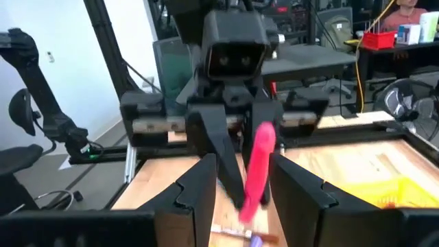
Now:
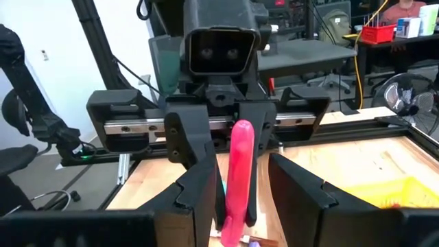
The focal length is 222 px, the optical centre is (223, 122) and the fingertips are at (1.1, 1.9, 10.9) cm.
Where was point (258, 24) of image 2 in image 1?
[268, 36]
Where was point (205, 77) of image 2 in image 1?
[221, 81]
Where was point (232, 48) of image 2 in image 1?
[245, 56]
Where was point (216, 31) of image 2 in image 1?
[233, 43]
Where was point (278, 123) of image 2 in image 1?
[284, 123]
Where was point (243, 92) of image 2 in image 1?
[253, 95]
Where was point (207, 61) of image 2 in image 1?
[223, 67]
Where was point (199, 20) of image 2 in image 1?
[219, 34]
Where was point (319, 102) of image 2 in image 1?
[321, 103]
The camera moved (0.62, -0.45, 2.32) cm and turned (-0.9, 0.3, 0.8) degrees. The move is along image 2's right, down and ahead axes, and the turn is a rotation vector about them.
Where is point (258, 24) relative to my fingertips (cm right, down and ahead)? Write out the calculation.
In image 1: (268, 36)
Lens distortion: small
With the camera's turn undone = (268, 36) rotated by (0.9, -0.3, -0.8) degrees = (266, 31)
Parallax in x = 266 - 258 = 8 px, too small to triangulate
Estimated depth ≈ 15.0 cm
Right of the camera = (x - centre x) · depth / focal length = (258 - 223) · 15.0 / 222 = 2.4 cm
Down from the camera = (y - centre y) · depth / focal length = (24 - 122) · 15.0 / 222 = -6.6 cm
From the fingertips = (right, down, depth) - fingertips = (2.4, -6.6, 15.0) - (1.1, 1.9, 10.9) = (1.3, -8.5, 4.1) cm
Between the fingers? no
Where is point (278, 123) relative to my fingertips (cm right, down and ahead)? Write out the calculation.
In image 1: (284, 123)
Lens distortion: small
With the camera's turn undone = (284, 123) rotated by (0.9, -0.3, -0.8) degrees = (283, 119)
Parallax in x = 283 - 278 = 5 px, too small to triangulate
Estimated depth ≈ 19.0 cm
Right of the camera = (x - centre x) · depth / focal length = (278 - 223) · 19.0 / 222 = 4.7 cm
Down from the camera = (y - centre y) · depth / focal length = (123 - 122) · 19.0 / 222 = 0.1 cm
From the fingertips = (right, down, depth) - fingertips = (4.7, 0.1, 19.0) - (1.1, 1.9, 10.9) = (3.6, -1.8, 8.1) cm
Between the fingers? no
